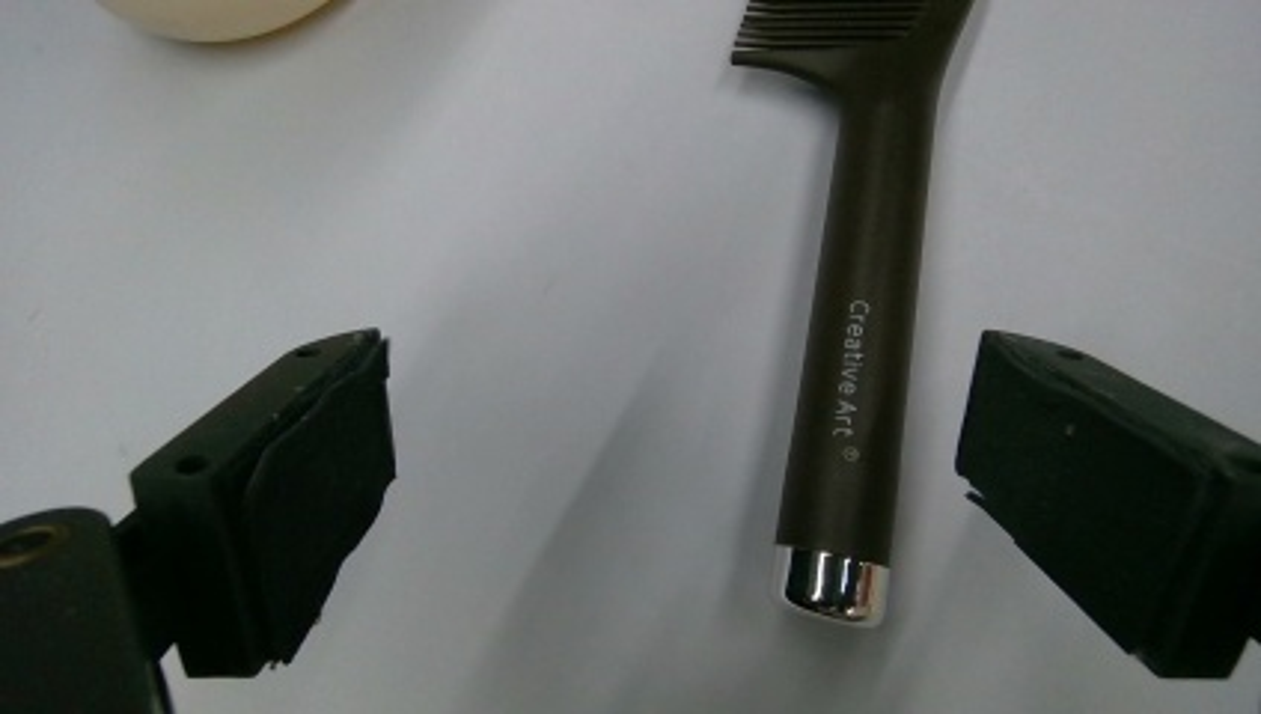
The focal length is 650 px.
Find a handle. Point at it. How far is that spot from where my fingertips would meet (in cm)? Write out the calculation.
Where the fingertips would meet: at (688, 368), depth ≈ 11.2 cm
Handle: at (837, 501), depth ≈ 10.8 cm
Forward = object depth - fingertip depth = 10.8 - 11.2 = -0.4 cm
Right of the fingertips ≈ 2.5 cm
Down from the fingertips ≈ 2.2 cm
Total distance = √(forward² + right² + down²) = √((-0.4)² + 2.5² + 2.2²) = 3.4 cm
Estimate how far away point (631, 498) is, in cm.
13.2
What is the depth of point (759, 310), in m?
0.14
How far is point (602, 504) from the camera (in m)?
0.13
